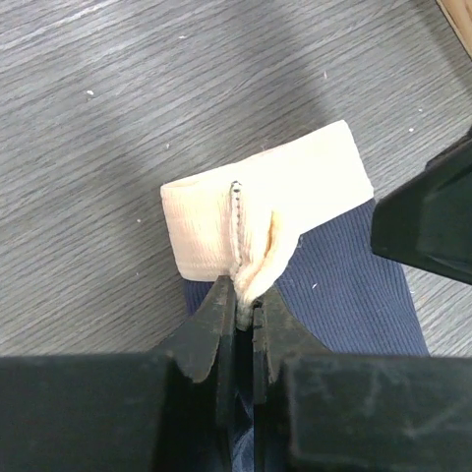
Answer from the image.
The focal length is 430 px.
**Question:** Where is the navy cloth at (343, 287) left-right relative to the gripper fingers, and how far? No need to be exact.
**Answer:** 4 cm to the right

